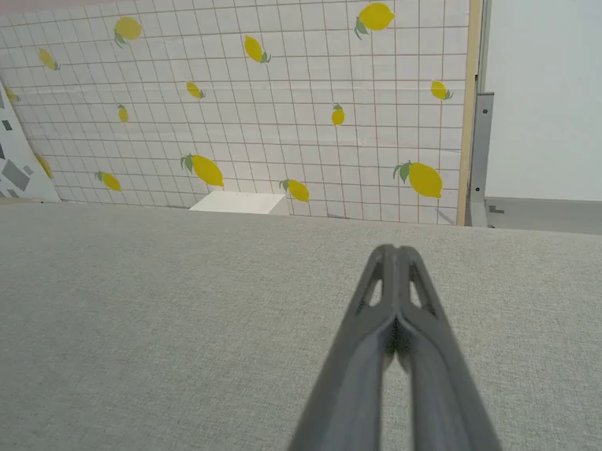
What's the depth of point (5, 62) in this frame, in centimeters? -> The camera is 118.9 cm from point (5, 62).
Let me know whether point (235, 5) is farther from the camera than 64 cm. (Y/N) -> Y
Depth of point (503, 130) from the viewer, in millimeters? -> It's 935 mm away.
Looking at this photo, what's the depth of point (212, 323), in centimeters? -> 33.0 cm from the camera.
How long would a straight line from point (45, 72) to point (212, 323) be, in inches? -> roughly 44.7 in
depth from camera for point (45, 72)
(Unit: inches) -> Depth: 45.6 in.
